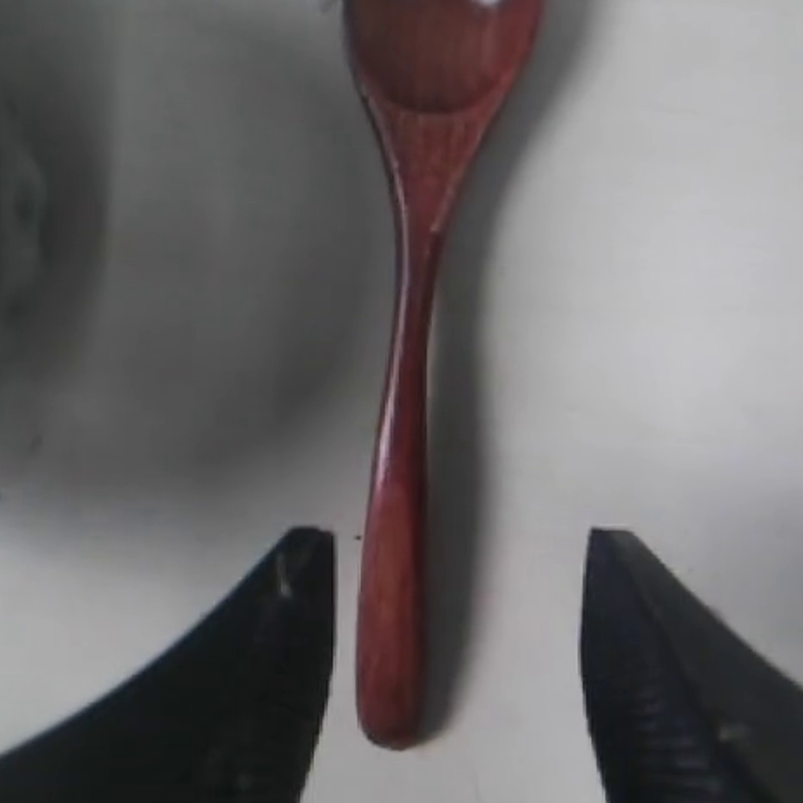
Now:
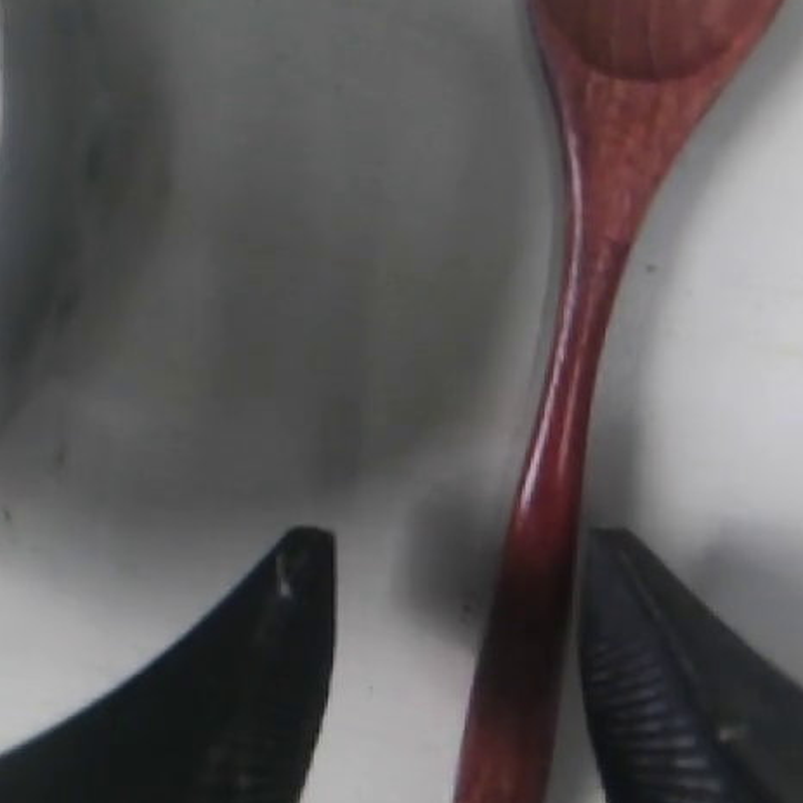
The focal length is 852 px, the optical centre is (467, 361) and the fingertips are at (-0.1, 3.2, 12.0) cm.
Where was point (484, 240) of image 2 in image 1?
[342, 243]
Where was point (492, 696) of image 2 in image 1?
[372, 599]
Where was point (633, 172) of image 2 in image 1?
[438, 181]
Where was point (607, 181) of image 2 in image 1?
[420, 189]
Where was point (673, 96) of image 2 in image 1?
[461, 123]
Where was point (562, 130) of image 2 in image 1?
[385, 153]
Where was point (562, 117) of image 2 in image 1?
[383, 143]
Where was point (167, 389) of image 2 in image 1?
[110, 381]
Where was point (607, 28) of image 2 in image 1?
[411, 75]
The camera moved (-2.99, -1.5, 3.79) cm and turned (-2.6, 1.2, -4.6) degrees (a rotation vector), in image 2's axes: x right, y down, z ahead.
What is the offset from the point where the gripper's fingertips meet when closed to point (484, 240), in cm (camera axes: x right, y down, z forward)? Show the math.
In image 1: (342, 243)
Lens distortion: small
With the camera's turn undone = (342, 243) rotated by (2.6, -1.2, 4.6) degrees = (334, 192)
Parallax in x = 334 - 484 = -150 px
Pixels from centre = 334 - 467 = -133 px
Depth = (focal length * move right - pixels from centre * move ahead) / parallax = (852 * (-2.99) - (-133) * 3.79) / (-150) = (-2547.48 - (-504.07)) / (-150) = -2043.41 / (-150) = 13.6 cm
Right of the camera = (x - centre x) * depth / focal length = (484 - 467) * 13.6 / 852 = 0.3 cm
Down from the camera = (y - centre y) * depth / focal length = (240 - 361) * 13.6 / 852 = -1.9 cm
From the fingertips = (right, down, depth) - fingertips = (0.3, -1.9, 13.6) - (-0.1, 3.2, 12.0) = (0.4, -5.1, 1.6) cm
Between the fingers? no
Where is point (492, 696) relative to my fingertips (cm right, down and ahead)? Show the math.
In image 1: (372, 599)
Lens distortion: small
With the camera's turn undone = (372, 599) rotated by (2.6, -1.2, 4.6) degrees = (338, 549)
Parallax in x = 338 - 492 = -154 px
Pixels from centre = 338 - 467 = -129 px
Depth = (focal length * move right - pixels from centre * move ahead) / parallax = (852 * (-2.99) - (-129) * 3.79) / (-154) = (-2547.48 - (-488.91)) / (-154) = -2058.57 / (-154) = 13.4 cm
Right of the camera = (x - centre x) * depth / focal length = (492 - 467) * 13.4 / 852 = 0.4 cm
Down from the camera = (y - centre y) * depth / focal length = (696 - 361) * 13.4 / 852 = 5.3 cm
From the fingertips = (right, down, depth) - fingertips = (0.4, 5.3, 13.4) - (-0.1, 3.2, 12.0) = (0.5, 2.1, 1.4) cm
Between the fingers? no
